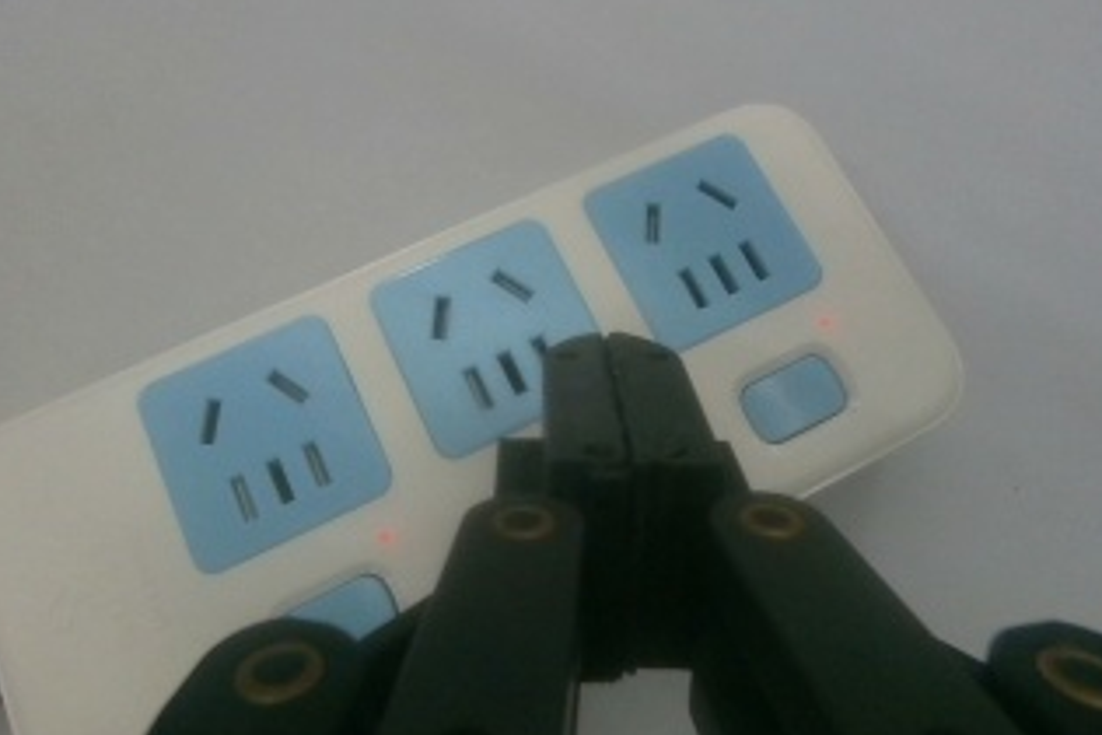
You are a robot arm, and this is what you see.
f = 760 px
### Swinging the camera to the right, is the power strip lost from view earlier or later than the middle of the current shot?
a) earlier
b) later
a)

### If the robot grabbed at the view's centre and missed the power strip, which way should the next attempt move, left or right?
a) right
b) left
b)

